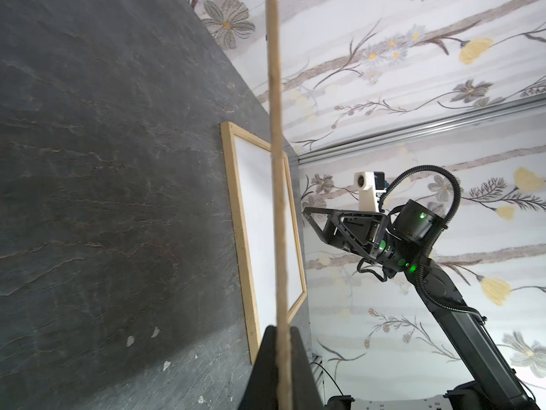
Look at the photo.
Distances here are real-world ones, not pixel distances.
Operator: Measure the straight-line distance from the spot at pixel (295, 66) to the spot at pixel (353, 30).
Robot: 15 cm.
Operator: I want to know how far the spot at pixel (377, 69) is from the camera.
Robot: 62 cm.
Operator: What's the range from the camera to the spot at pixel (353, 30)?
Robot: 52 cm.
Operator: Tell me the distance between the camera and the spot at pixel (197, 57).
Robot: 41 cm.
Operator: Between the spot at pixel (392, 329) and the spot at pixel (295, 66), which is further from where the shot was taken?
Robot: The spot at pixel (392, 329).
